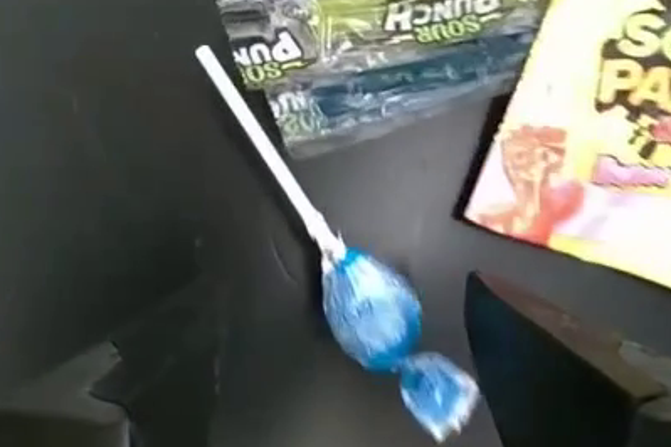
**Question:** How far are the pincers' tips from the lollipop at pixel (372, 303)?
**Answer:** 6 millimeters

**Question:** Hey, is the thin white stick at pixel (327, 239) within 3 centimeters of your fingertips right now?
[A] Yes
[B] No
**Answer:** [A]

